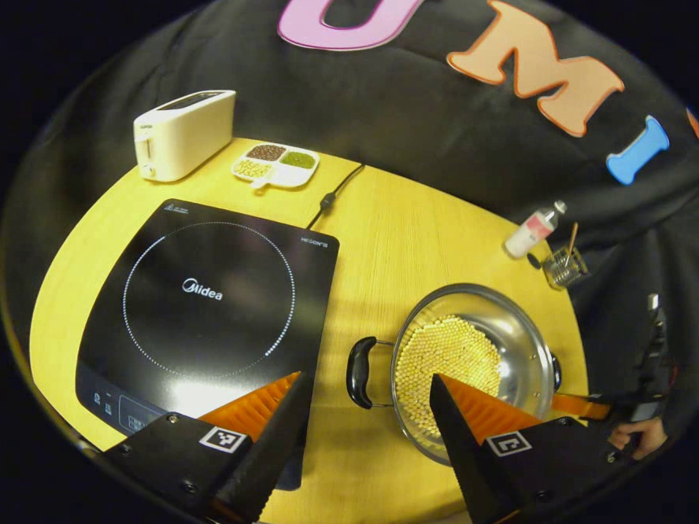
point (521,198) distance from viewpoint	21 inches
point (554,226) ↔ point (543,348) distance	12 inches
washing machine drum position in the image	not in this picture
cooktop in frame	true
